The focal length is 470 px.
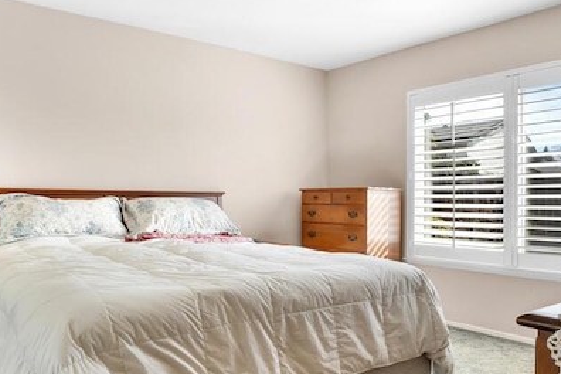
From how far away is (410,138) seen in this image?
4.30 m

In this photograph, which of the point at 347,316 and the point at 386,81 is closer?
the point at 347,316

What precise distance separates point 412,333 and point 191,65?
2.91m

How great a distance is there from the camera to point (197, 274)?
1.86m

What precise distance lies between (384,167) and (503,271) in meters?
1.38

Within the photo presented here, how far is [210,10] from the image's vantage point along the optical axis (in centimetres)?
345

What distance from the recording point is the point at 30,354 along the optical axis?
4.42 feet

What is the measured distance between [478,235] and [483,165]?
0.55 meters

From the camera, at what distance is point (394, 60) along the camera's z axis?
4484 mm

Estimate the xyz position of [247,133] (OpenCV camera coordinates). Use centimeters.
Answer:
(-32, -50, 444)

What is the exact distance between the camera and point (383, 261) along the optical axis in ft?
7.60

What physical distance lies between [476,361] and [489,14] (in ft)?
7.97

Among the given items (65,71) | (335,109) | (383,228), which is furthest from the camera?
(335,109)

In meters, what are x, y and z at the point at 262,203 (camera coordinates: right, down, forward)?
(-0.18, 0.16, 4.54)

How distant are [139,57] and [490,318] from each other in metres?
3.42

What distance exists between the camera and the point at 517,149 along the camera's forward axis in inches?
142

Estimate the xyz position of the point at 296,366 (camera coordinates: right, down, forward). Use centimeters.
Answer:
(6, 66, 173)

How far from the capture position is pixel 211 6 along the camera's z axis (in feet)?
11.1

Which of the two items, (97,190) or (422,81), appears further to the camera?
(422,81)

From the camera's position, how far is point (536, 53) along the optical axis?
356 cm

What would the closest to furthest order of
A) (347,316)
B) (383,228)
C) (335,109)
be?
(347,316)
(383,228)
(335,109)

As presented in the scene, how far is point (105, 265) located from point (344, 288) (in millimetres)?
1030

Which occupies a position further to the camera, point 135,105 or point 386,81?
point 386,81
